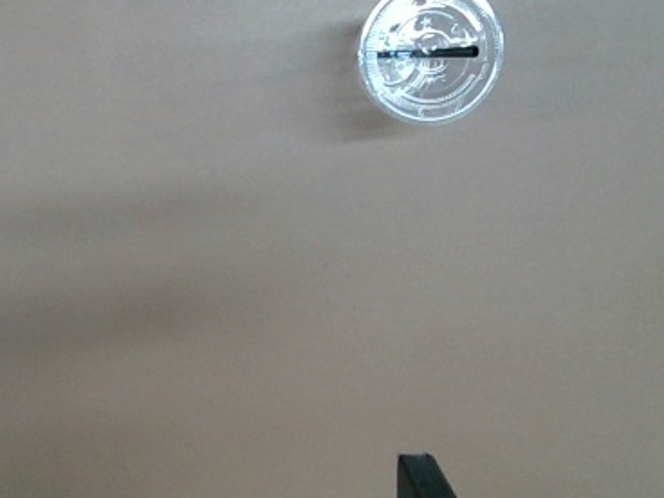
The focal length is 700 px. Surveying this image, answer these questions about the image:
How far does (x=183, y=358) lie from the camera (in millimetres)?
659

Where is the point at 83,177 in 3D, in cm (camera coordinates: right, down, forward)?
(-22.5, -6.4, 60.8)

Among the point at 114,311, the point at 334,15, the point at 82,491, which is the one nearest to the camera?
the point at 334,15

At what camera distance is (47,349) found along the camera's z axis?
644 millimetres

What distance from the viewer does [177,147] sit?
0.611m

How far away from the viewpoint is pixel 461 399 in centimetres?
69.8

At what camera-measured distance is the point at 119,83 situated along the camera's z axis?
0.592 meters

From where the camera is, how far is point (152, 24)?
0.583m

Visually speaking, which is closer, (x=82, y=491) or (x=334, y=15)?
(x=334, y=15)

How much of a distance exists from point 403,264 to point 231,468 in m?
0.262

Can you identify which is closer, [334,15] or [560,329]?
[334,15]

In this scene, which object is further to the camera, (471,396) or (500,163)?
(471,396)

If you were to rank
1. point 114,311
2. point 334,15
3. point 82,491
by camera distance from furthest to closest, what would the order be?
point 82,491, point 114,311, point 334,15

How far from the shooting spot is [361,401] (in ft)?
2.260

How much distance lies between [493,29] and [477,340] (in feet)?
1.020

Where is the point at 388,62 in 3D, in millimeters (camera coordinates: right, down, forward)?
(38, -129, 486)

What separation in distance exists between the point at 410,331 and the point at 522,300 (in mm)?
107

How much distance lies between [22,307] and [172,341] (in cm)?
14.6

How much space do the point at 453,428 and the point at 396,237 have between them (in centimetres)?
20.0

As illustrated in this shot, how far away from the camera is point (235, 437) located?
2.246ft

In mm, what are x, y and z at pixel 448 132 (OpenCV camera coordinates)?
(101, -104, 635)

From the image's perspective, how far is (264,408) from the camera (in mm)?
680

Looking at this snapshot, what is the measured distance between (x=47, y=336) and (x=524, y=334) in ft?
1.478
